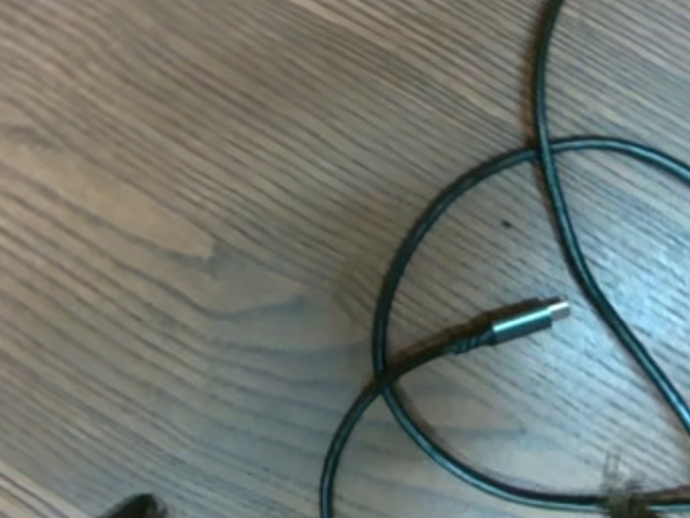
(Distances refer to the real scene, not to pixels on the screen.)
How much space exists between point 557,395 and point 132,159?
0.584 ft

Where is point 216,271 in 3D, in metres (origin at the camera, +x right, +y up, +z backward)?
(-0.047, -0.005, -0.249)

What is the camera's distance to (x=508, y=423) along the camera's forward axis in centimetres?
23.4

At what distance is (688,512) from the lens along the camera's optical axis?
8.80 inches

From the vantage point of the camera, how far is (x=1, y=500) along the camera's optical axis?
26.9cm

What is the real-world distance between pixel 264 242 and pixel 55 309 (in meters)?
0.087

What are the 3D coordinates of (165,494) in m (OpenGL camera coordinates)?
(-0.070, -0.092, -0.257)

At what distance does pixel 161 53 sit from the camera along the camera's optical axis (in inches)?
9.81

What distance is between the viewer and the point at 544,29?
8.77 inches

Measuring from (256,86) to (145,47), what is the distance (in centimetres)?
4.4

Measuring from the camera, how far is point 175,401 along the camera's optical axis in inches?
10.01

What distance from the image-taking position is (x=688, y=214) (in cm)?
22.0

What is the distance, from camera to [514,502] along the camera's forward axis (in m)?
0.234

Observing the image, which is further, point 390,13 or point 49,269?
point 49,269

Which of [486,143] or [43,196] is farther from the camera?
[43,196]

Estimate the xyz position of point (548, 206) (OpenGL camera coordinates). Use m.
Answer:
(0.072, 0.018, -0.228)

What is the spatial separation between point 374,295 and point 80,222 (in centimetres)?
11.5

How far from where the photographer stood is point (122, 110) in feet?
0.829

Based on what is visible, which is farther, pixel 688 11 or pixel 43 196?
pixel 43 196

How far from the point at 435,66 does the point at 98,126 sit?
126 millimetres

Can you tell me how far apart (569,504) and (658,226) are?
0.105 m
